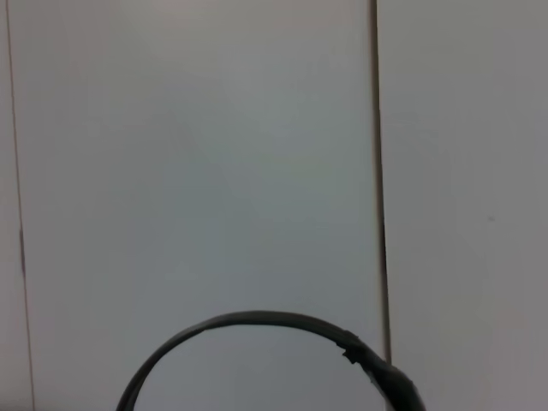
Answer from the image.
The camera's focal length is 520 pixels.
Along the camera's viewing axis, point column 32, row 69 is 519 millimetres out.
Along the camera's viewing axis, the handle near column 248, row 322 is 436 millimetres out.
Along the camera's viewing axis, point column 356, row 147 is 387 millimetres out.
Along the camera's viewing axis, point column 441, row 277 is 367 millimetres out.
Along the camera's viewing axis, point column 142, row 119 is 469 millimetres out.
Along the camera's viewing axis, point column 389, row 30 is 371 millimetres out.
